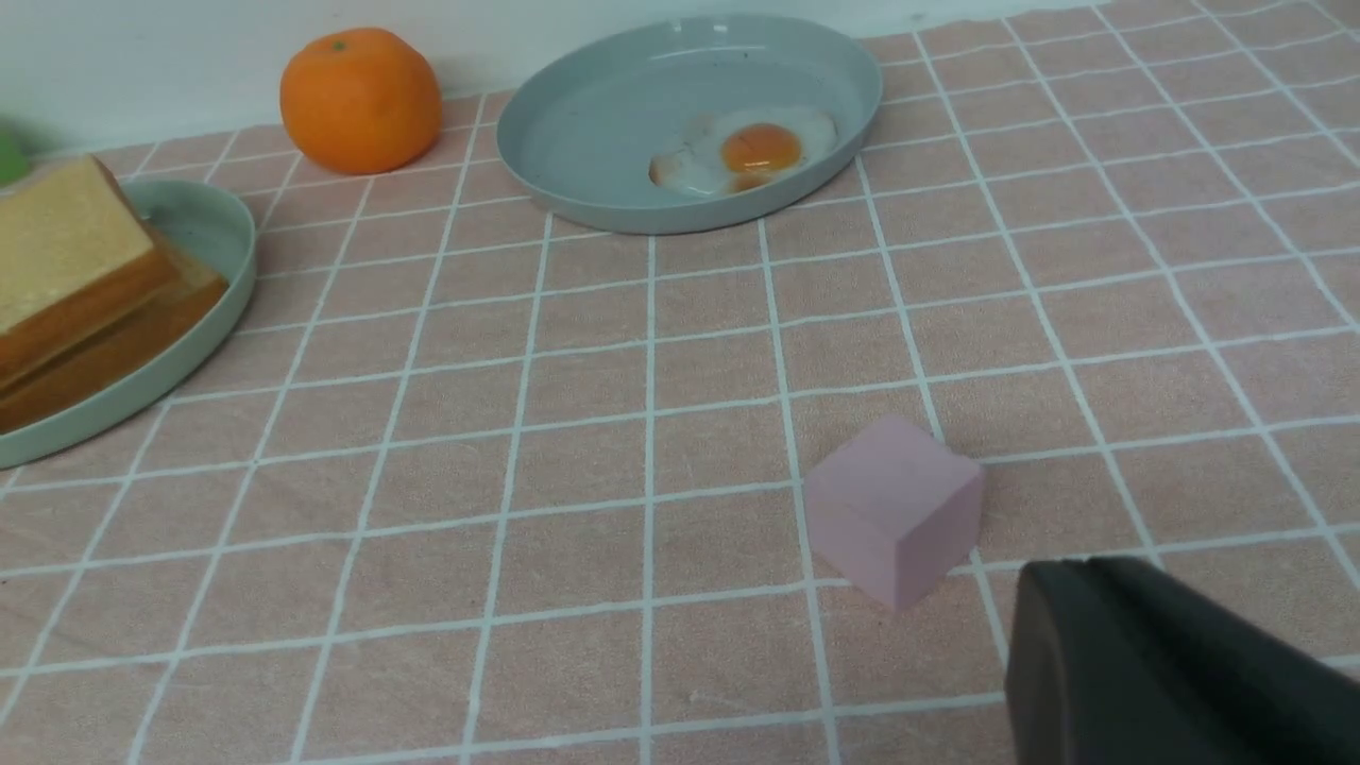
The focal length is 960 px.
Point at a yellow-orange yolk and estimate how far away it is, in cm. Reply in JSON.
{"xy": [762, 150], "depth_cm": 44.0}
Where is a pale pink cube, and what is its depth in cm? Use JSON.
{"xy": [895, 490], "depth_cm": 25.5}
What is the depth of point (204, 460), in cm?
35.3
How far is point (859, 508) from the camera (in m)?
0.253
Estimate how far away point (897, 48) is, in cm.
51.4
